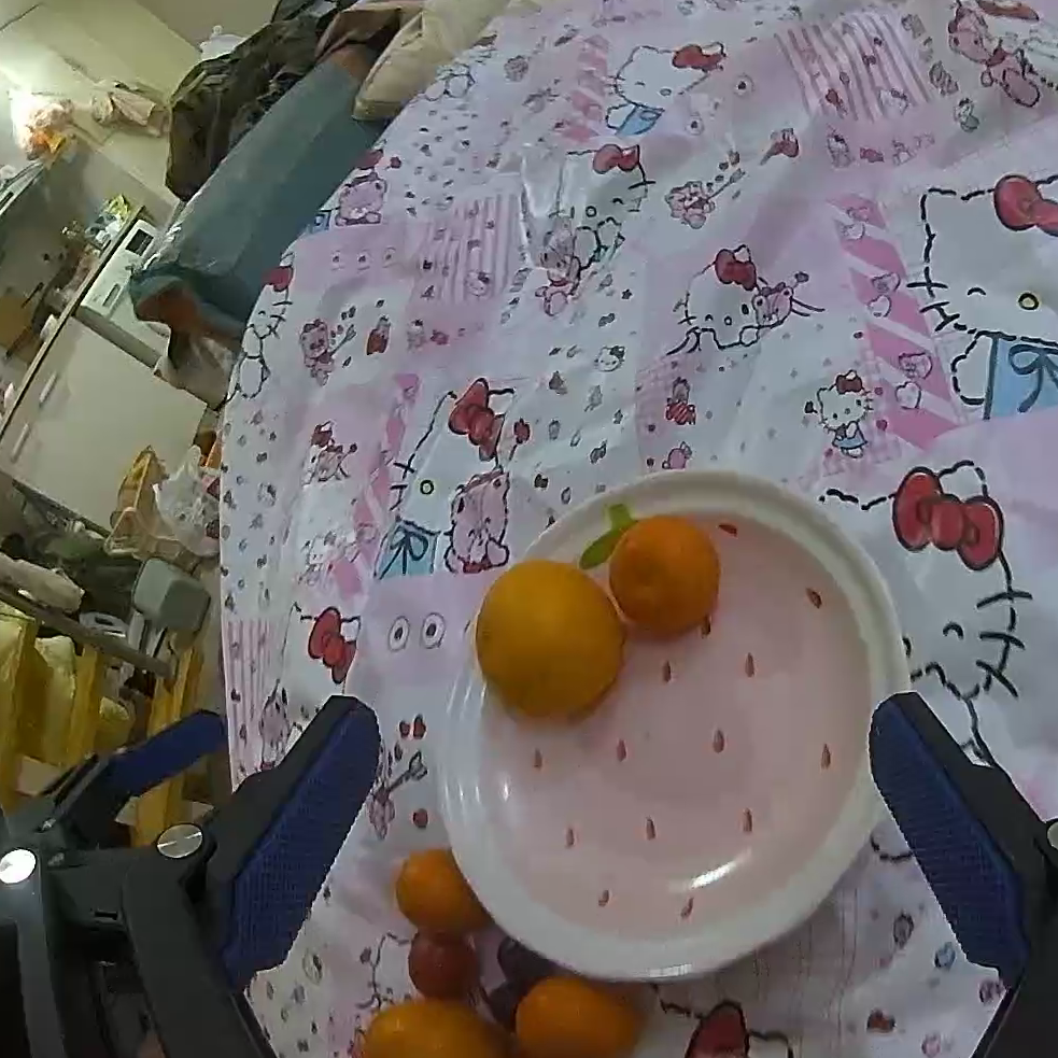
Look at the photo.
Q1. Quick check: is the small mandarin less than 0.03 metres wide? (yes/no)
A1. No.

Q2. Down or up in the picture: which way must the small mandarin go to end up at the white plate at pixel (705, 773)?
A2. Down.

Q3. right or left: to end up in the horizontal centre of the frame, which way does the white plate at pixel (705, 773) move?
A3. Left.

